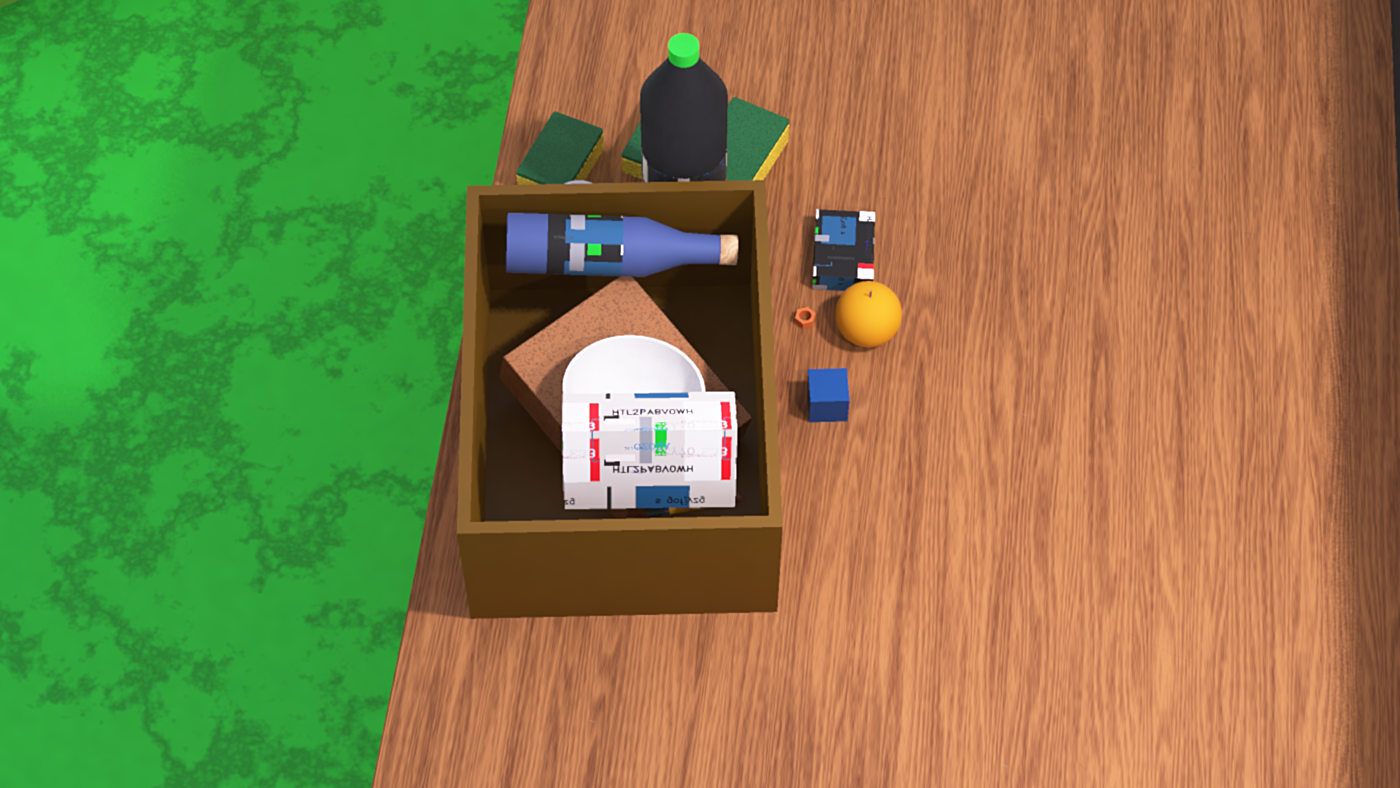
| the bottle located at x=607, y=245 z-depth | 2.5 m. |
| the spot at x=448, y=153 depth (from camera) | 3.9 m. |
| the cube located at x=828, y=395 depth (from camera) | 2.6 m. |
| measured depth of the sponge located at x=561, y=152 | 2.7 m. |
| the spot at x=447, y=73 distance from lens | 4.0 m. |
